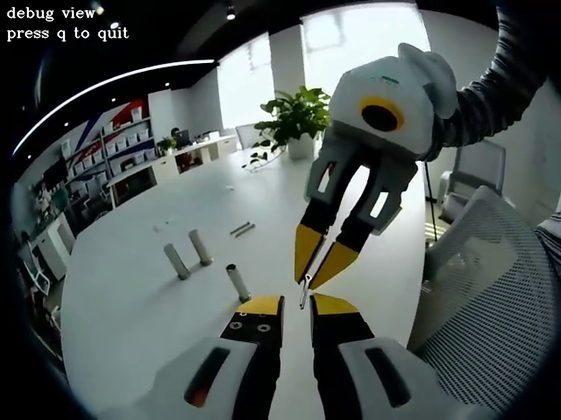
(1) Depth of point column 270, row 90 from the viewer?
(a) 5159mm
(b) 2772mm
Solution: b
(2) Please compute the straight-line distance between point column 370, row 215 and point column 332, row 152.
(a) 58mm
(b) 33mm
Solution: a
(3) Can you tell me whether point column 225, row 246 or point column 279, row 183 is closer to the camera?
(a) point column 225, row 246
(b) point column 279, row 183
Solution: a
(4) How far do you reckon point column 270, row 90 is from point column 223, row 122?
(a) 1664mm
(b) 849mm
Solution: a
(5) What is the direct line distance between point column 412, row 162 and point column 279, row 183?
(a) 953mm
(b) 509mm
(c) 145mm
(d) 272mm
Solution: b
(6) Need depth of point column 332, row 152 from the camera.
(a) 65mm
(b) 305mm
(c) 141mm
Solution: c
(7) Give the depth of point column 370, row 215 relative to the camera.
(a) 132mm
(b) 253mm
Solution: a
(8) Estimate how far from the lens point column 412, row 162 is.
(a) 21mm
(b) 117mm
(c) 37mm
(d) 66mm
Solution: b
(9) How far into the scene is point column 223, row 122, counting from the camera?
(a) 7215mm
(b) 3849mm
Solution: b
